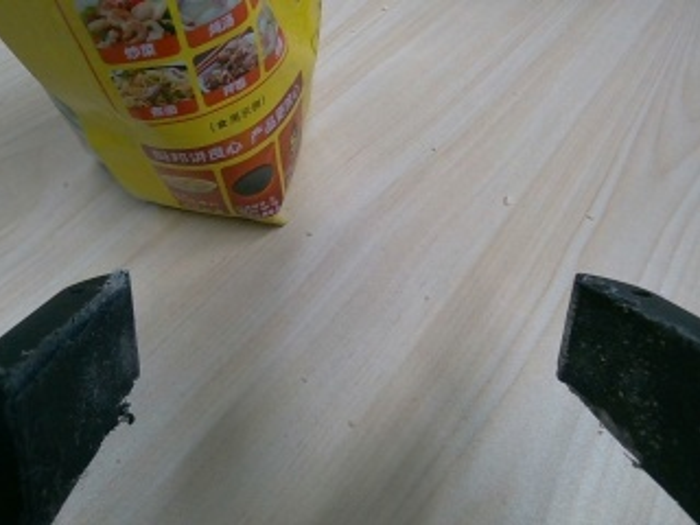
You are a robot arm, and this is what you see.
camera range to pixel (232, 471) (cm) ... 11.5
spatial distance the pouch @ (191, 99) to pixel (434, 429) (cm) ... 10.1
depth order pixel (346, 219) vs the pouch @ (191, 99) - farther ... pixel (346, 219)
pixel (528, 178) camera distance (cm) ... 18.3
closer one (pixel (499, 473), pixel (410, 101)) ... pixel (499, 473)
